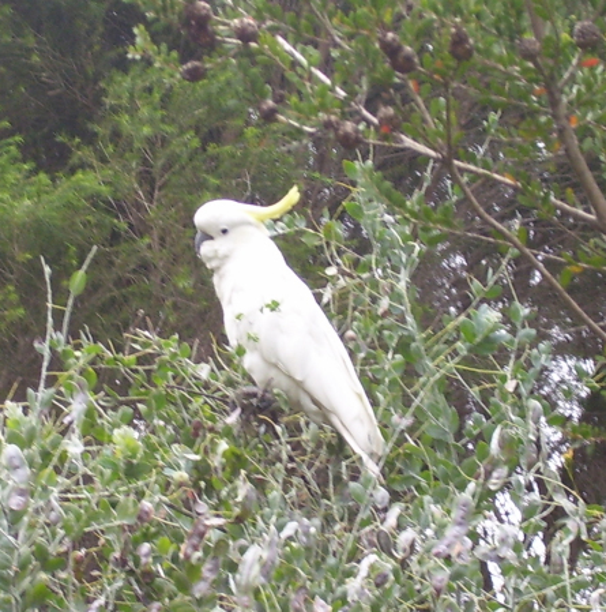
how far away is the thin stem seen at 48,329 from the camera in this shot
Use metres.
1.58 metres.
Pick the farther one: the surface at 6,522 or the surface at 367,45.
The surface at 367,45.
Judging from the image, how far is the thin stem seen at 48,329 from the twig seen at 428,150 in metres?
0.70 metres.
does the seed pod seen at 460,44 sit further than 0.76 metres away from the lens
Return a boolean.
True
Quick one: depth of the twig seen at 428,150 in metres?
2.03 metres.
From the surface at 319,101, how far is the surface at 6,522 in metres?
0.83 metres.
